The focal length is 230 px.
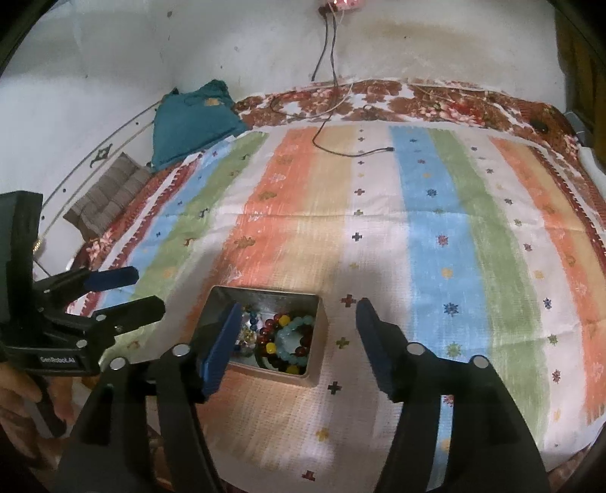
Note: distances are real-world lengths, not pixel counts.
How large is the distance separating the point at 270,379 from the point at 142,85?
137.3 centimetres

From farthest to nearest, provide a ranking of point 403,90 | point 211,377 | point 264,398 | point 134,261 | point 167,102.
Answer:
1. point 167,102
2. point 403,90
3. point 134,261
4. point 264,398
5. point 211,377

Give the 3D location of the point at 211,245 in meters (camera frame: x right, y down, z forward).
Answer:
(-0.171, -0.005, 0.416)

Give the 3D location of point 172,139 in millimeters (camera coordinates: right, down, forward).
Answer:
(-528, -442, 765)

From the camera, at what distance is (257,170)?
0.562 m

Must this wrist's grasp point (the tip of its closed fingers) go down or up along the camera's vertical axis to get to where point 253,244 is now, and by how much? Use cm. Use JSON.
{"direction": "up", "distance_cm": 4.4}

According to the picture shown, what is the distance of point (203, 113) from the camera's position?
79.5 centimetres

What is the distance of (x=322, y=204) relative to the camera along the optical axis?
43.1 cm

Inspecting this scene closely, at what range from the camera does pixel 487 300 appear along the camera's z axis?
24.0 centimetres

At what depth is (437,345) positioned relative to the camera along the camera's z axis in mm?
226

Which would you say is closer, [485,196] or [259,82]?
[485,196]

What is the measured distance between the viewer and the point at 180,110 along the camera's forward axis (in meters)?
0.833

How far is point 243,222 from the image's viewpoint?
1.442ft

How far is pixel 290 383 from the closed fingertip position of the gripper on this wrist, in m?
0.153

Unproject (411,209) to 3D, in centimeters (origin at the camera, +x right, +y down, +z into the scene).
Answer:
(19.0, -6.7, 37.0)

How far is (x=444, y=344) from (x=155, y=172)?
3.242ft

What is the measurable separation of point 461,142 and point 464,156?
92mm

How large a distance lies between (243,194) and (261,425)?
44.5 cm

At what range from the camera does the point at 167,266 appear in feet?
1.340

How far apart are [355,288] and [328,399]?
5.88 inches

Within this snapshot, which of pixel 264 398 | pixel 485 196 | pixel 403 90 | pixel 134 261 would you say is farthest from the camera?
pixel 403 90

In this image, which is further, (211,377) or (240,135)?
(240,135)

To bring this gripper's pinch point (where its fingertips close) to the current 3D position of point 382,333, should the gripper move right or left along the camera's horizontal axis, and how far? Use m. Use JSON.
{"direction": "right", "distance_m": 0.031}

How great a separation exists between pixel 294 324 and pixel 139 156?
1066mm

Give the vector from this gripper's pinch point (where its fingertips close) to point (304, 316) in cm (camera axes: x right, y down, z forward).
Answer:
(0.1, 4.7, 14.8)

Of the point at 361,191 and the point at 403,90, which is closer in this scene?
the point at 361,191

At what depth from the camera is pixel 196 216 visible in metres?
0.494
